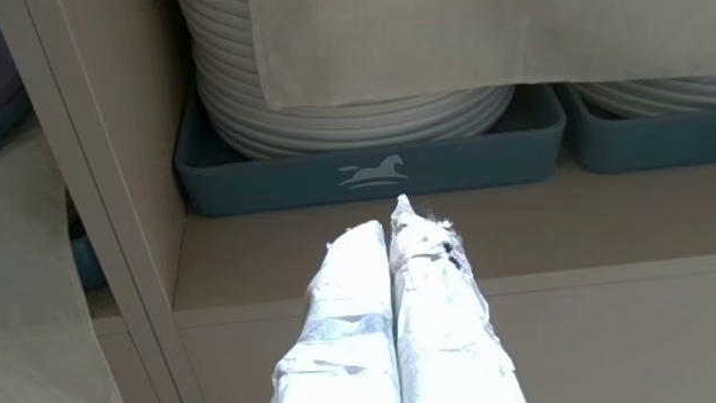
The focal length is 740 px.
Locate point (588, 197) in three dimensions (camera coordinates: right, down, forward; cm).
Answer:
(15.1, -0.2, 49.2)

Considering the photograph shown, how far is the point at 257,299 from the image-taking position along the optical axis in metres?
0.442

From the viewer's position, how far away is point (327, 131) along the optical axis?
480mm

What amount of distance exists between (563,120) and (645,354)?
16.5 cm

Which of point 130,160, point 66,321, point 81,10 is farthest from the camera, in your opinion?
point 66,321

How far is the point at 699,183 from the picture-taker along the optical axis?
0.497 meters

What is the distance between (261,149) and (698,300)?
11.73 inches

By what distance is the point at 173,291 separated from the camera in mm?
448

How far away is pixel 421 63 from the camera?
17.79 inches

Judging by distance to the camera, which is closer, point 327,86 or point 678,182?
point 327,86

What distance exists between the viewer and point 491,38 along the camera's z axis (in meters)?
0.449

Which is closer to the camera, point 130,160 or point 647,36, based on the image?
point 130,160

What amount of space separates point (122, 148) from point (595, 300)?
293 millimetres

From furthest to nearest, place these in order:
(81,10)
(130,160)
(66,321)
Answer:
(66,321)
(130,160)
(81,10)

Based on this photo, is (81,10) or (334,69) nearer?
(81,10)

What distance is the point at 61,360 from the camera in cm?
44.3

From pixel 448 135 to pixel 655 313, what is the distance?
0.173m

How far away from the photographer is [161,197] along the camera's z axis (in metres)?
0.454

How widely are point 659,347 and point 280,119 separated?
29.1 centimetres

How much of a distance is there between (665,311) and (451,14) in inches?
8.99

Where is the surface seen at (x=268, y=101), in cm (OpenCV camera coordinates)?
(-5.6, -6.0, 46.1)

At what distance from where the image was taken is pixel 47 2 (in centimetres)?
32.4

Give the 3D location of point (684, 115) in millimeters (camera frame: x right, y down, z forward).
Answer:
(210, -54, 490)
